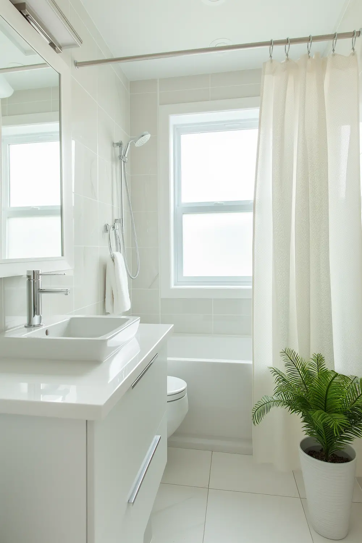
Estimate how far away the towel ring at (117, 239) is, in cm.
232.4
